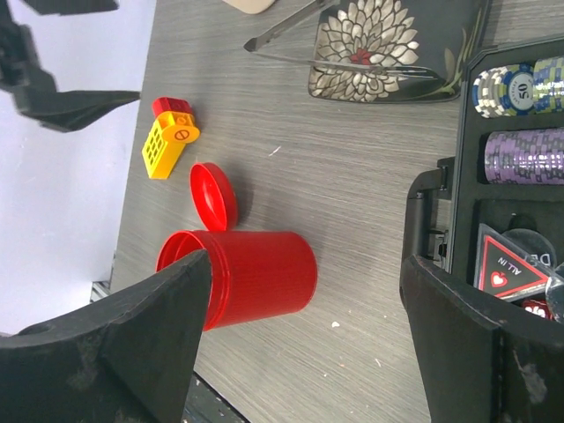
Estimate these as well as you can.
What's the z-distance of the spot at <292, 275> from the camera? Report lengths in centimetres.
43.5 cm, roughly.
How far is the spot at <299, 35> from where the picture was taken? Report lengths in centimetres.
Somewhere near 50.7 cm.
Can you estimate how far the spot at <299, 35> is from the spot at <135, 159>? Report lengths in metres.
approx 0.466 m
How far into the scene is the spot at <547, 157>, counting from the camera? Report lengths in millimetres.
It's 243 mm away.
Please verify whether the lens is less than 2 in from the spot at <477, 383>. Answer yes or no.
No
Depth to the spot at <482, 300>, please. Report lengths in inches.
About 3.6 in from the camera.
